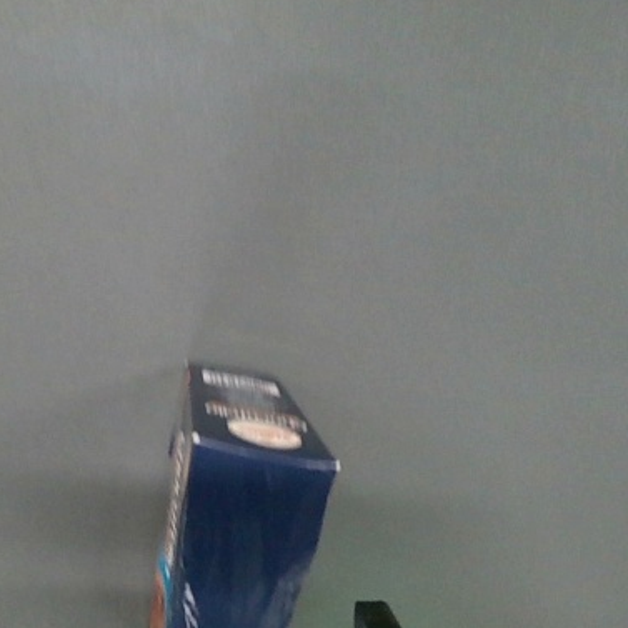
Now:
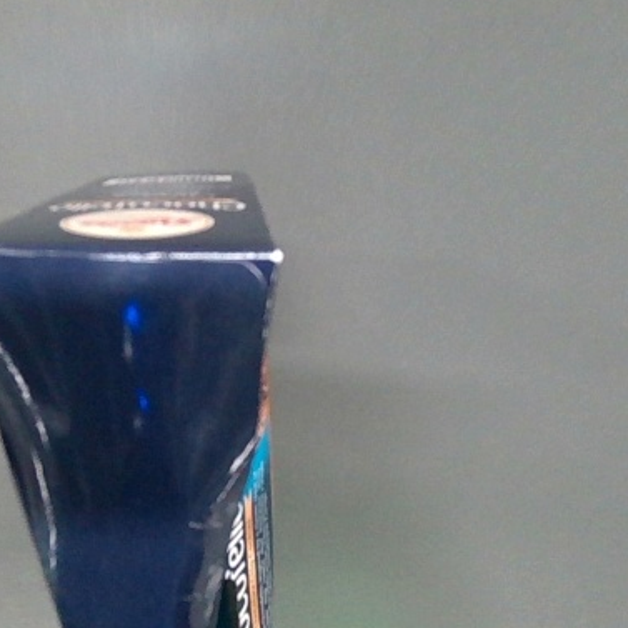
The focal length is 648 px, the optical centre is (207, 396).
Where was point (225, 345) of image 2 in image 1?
moved
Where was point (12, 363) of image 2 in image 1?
moved
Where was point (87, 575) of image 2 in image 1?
on the gripper
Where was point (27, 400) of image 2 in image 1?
moved
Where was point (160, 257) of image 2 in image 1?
moved
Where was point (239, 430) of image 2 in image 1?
on the gripper
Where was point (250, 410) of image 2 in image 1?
on the gripper
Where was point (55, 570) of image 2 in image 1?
on the gripper
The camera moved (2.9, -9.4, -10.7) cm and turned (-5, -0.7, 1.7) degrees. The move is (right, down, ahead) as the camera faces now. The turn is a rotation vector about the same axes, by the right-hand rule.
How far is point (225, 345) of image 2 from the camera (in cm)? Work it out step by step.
In image 1: it moved, so can't triangulate
Depth by eye ~ 7.8 cm
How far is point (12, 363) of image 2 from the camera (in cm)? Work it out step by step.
In image 1: it moved, so can't triangulate
Depth by eye ~ 7.8 cm
